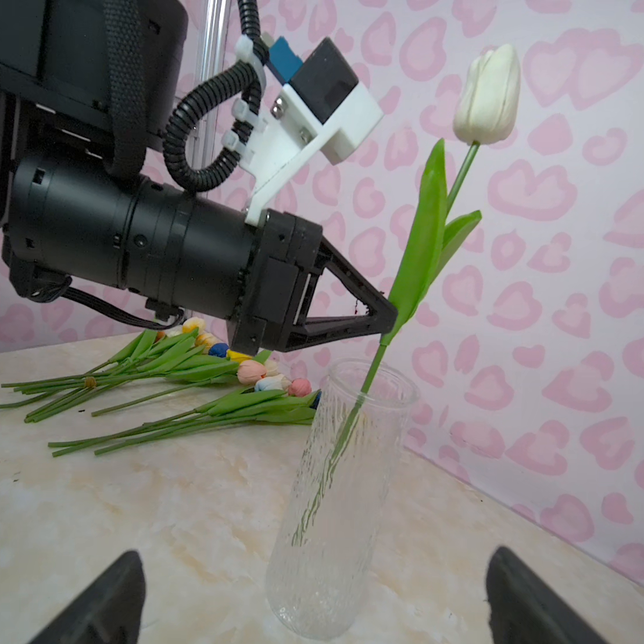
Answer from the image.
With x increasing to the right across the image, is the x-coordinate of the vase greater than that of the dark cylinder near (144, 239)? -> Yes.
In image pixel coordinates, with x growing rightward, does the dark cylinder near (144, 239) have a smaller x value than the vase? -> Yes.
Which of the dark cylinder near (144, 239) or the vase could a straight wire from the camera reach using the shorter length? -> The dark cylinder.
If depth is the z coordinate along the optical axis, pointing away from the lens, is the depth of the vase lower than that of the dark cylinder near (144, 239)? -> No.
